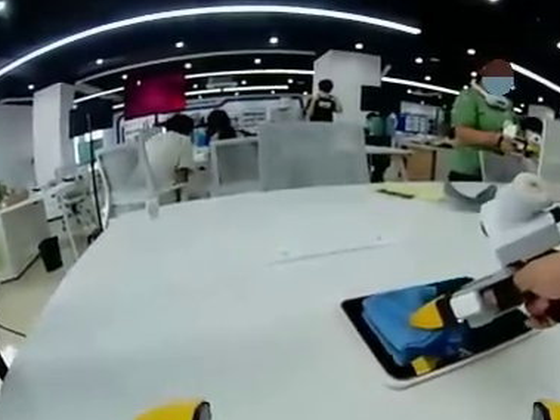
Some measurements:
Q: Depth reading at the surface at (225, 79)?
A) 137 centimeters B) 63 centimeters C) 655 centimeters D) 299 centimeters
A: C
Q: Depth reading at the surface at (275, 68)?
A) 402 centimeters B) 1695 centimeters C) 650 centimeters D) 1050 centimeters
A: C
Q: Depth reading at the surface at (135, 111)?
A) 378 centimeters B) 263 centimeters
A: B
Q: Depth reading at the surface at (374, 187)?
A) 200 centimeters B) 116 centimeters C) 67 centimeters
A: B
Q: Depth reading at the surface at (414, 133)?
A) 98 centimeters B) 319 centimeters C) 576 centimeters D) 177 centimeters
A: C
